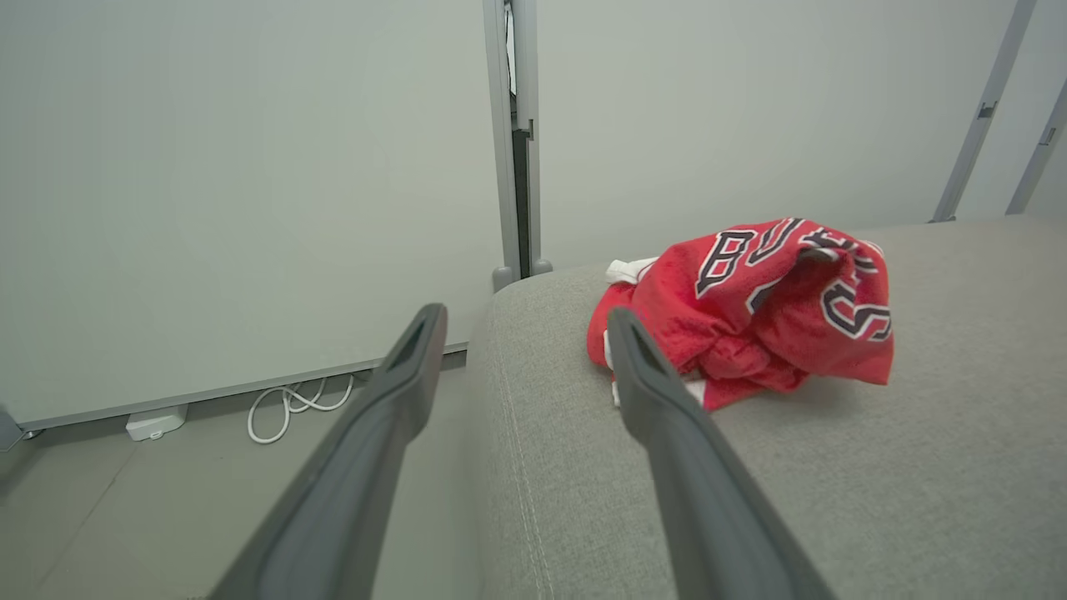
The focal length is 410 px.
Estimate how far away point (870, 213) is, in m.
0.948
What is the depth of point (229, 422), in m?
0.783
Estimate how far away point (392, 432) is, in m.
0.073
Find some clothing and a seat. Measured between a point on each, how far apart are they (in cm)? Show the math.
Clothing: pixel (750, 308), depth ~ 24.5 cm
Seat: pixel (875, 482), depth ~ 22.6 cm
Difference in the image plane ~ 12.1 cm
Depth difference = 24.5 - 22.6 = 1.9 cm
Distance = sqrt(difference in the image plane**2 + depth difference**2) = sqrt(12.1**2 + 1.9**2) = 12.2 cm
